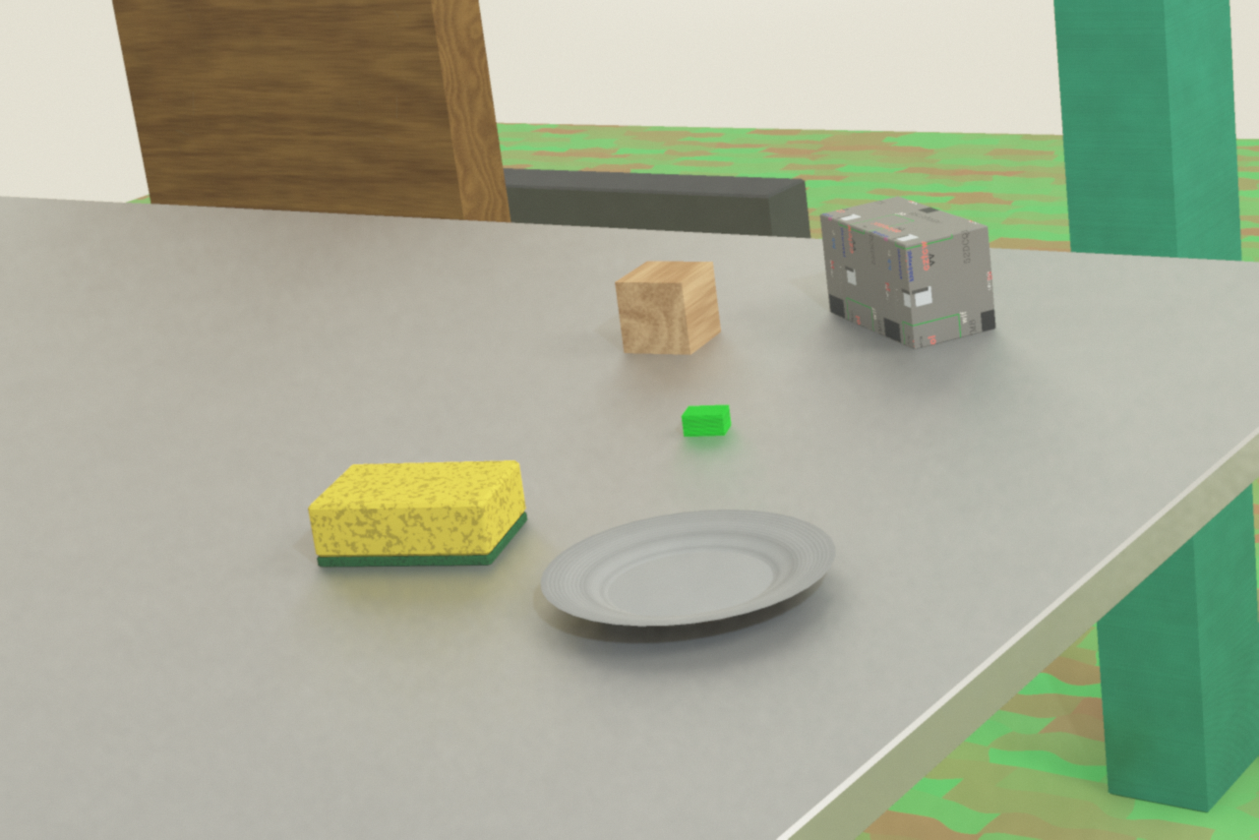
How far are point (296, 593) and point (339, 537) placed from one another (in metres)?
0.043

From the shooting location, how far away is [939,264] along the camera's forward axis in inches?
63.49

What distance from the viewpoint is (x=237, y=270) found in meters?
2.077

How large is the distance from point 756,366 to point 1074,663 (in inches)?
70.93

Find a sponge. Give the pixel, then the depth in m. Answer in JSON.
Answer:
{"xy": [418, 514], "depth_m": 1.345}

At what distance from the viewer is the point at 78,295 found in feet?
6.764

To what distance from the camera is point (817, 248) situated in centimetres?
190.3

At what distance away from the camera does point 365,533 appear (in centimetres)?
135.8

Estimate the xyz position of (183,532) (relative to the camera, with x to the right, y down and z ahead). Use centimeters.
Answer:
(-27.0, 6.8, 145.9)

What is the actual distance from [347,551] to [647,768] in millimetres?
337

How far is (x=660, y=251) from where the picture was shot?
1.956 metres

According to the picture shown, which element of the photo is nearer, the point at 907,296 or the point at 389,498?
the point at 389,498

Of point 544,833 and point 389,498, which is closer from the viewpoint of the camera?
point 544,833

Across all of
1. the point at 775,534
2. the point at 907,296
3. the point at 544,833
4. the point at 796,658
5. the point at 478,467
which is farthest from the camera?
the point at 907,296

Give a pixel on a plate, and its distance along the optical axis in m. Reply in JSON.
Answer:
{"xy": [688, 568], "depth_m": 1.294}

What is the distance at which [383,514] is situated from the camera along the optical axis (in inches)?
53.18

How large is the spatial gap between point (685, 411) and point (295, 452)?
0.862 ft

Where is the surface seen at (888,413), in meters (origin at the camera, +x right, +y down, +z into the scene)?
(0.162, -0.004, 1.505)

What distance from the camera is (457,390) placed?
166.3 cm
